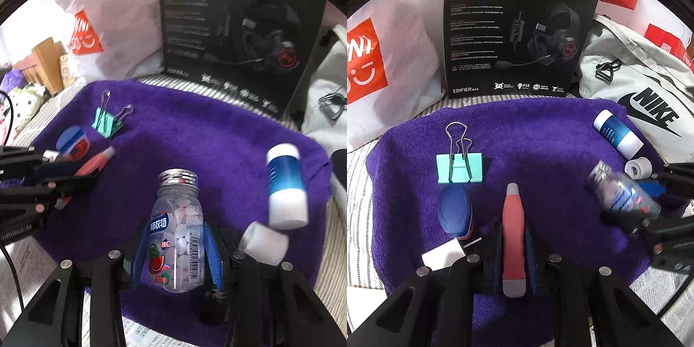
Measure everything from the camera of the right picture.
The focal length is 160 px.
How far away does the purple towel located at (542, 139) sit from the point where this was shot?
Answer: 19.1cm
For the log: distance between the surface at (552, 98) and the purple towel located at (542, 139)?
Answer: 5.7cm
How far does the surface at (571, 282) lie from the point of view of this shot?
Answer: 5.9cm
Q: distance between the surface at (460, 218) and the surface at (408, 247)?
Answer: 5.4cm
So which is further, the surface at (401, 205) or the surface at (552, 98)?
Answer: the surface at (552, 98)
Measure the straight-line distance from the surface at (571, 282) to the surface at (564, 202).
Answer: 9.2cm
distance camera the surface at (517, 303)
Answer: 9.2cm
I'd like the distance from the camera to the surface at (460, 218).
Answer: 9.3cm
